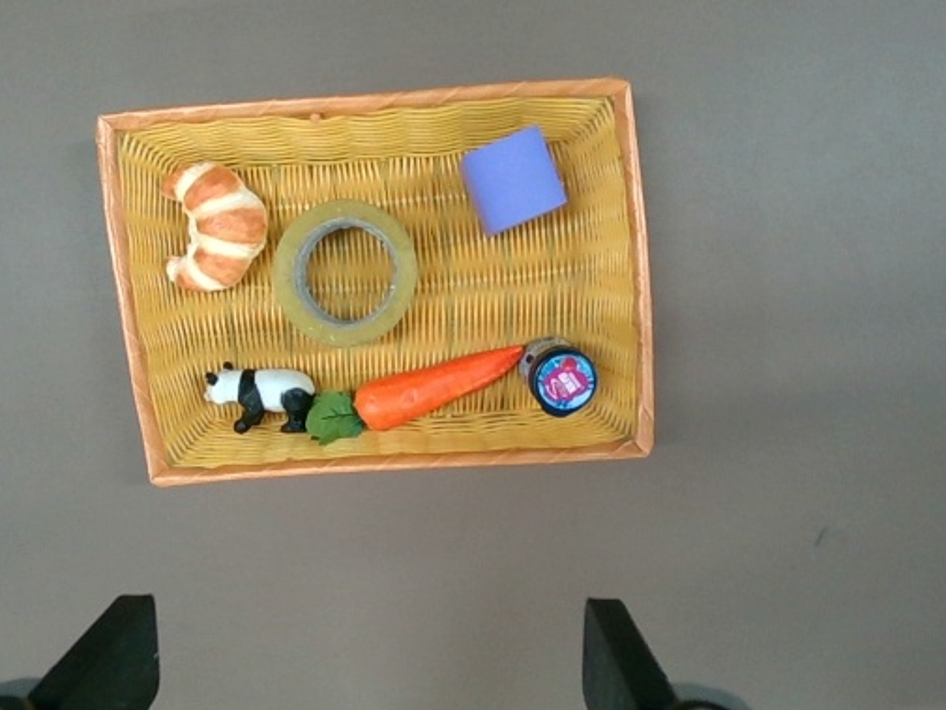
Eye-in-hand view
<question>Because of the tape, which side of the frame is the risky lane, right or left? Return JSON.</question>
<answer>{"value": "left"}</answer>
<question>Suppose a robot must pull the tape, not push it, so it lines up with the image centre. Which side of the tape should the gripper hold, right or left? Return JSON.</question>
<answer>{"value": "right"}</answer>
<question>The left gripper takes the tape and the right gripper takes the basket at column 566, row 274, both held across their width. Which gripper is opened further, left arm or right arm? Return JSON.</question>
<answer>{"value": "right arm"}</answer>
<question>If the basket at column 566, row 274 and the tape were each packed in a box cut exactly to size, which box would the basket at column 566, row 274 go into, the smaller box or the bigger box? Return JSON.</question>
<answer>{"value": "the bigger box"}</answer>
